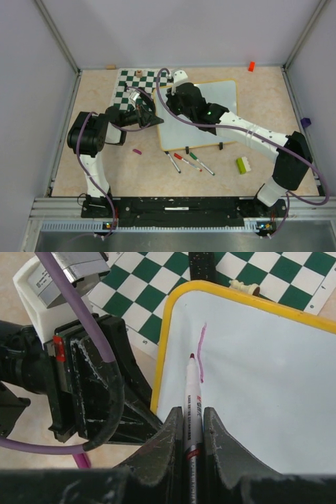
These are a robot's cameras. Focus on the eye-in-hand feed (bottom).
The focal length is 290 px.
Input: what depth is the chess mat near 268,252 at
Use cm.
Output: 42.0 cm
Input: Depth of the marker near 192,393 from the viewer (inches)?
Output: 6.1 in
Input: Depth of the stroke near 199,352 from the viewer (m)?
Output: 0.199 m
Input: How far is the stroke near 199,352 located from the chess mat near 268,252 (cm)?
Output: 31.1 cm
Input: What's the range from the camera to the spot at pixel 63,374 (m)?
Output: 0.233 m
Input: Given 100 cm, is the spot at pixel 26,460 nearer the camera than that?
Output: yes
